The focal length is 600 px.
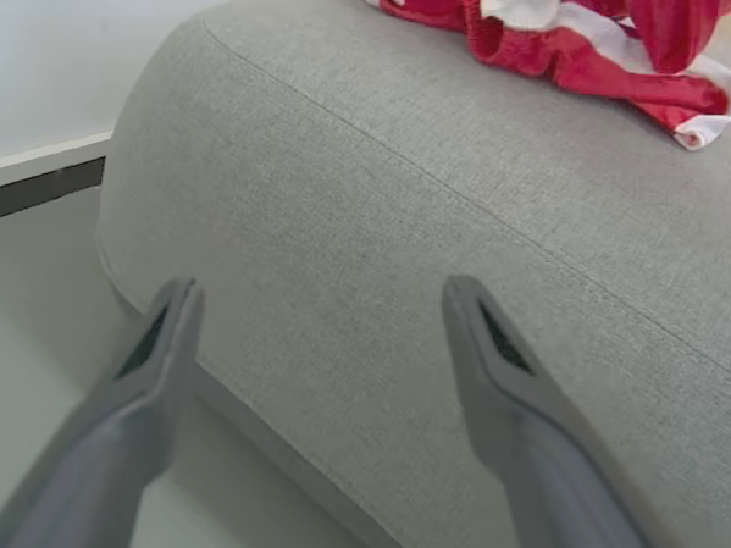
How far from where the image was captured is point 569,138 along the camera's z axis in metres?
0.368

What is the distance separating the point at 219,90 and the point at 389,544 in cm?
33.0

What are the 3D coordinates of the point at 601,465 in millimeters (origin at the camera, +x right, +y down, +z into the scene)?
(27, 22, 72)

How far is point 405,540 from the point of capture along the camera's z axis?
1.326 ft

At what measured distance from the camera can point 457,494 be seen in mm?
360

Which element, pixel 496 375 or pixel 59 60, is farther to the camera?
pixel 59 60

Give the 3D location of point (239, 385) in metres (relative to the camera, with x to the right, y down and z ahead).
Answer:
(-0.091, 0.081, 0.427)

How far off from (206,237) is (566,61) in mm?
261

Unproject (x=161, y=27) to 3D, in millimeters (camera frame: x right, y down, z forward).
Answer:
(-233, -283, 649)

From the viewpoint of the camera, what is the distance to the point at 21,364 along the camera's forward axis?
19.72 inches

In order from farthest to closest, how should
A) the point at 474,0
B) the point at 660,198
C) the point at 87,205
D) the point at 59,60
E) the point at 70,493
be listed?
the point at 87,205
the point at 59,60
the point at 474,0
the point at 660,198
the point at 70,493

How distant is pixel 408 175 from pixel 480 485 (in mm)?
180

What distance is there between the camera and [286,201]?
1.150ft

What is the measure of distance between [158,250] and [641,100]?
34.8cm

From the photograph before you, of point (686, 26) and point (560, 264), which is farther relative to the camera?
point (686, 26)

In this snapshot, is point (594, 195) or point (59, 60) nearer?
point (594, 195)

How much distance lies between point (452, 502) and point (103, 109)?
556 millimetres

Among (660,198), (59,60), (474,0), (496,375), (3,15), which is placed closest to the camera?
(496,375)

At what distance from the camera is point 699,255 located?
330mm

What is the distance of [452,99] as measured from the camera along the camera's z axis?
366mm

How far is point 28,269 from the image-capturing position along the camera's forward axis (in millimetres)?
578

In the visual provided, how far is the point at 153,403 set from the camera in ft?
0.257

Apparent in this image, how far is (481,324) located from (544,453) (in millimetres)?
26
